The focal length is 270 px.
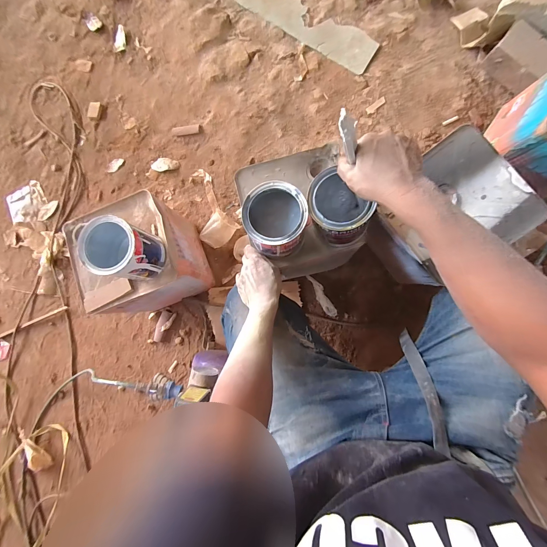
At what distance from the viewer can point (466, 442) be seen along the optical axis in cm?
39.7

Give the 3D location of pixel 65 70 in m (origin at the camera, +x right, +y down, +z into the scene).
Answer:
(-0.795, -0.773, 1.015)

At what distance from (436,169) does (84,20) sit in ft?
4.533

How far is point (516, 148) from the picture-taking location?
58.1cm

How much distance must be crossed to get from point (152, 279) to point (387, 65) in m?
0.911

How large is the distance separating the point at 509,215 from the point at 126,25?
1.364 m

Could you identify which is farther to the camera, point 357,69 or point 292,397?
point 357,69

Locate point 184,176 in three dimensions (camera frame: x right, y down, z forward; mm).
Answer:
(-297, -322, 889)

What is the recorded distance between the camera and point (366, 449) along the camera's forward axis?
1.215 ft

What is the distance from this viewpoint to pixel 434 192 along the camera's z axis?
30.9 cm

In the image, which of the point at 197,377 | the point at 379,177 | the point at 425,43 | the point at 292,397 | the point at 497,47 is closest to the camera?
the point at 379,177

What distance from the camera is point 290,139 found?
0.832m

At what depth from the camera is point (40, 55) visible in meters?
1.019

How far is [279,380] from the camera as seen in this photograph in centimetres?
48.1

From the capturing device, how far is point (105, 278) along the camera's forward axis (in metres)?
0.616

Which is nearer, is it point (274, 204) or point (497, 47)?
point (274, 204)

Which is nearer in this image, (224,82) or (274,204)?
(274,204)

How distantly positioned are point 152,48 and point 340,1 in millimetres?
662

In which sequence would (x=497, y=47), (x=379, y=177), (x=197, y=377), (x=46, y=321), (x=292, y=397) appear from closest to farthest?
(x=379, y=177) < (x=292, y=397) < (x=197, y=377) < (x=497, y=47) < (x=46, y=321)

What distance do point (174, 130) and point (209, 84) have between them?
0.618ft

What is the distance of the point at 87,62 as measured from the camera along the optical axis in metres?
1.007

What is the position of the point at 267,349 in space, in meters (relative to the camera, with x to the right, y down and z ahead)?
(-0.010, 0.118, 0.411)

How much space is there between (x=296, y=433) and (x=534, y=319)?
1.233 ft
